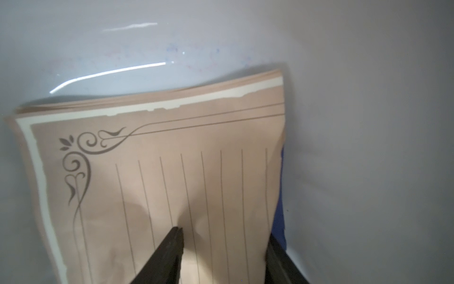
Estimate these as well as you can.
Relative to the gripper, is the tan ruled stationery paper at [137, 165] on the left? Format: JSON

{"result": true}

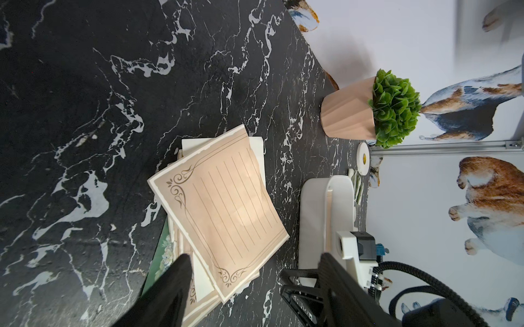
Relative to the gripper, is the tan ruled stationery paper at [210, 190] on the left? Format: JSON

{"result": true}

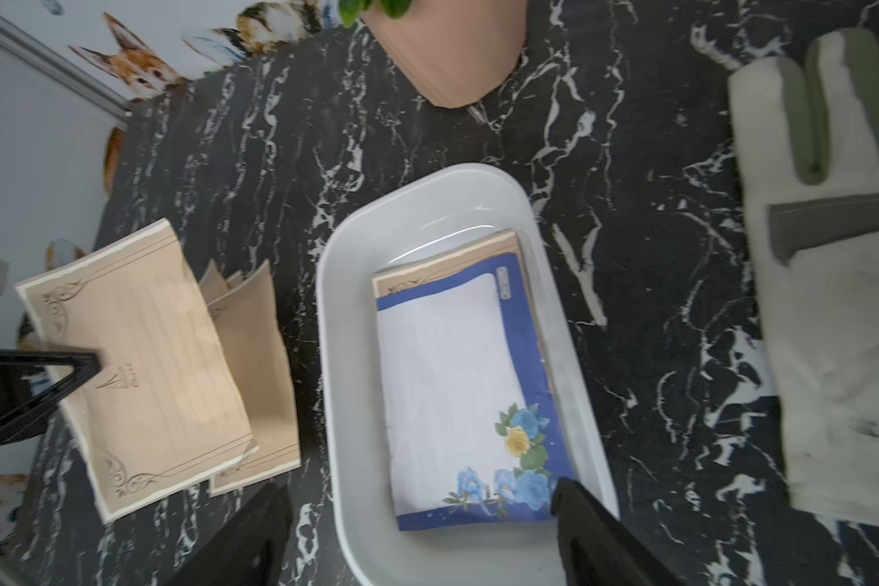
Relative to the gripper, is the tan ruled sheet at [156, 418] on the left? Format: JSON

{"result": true}

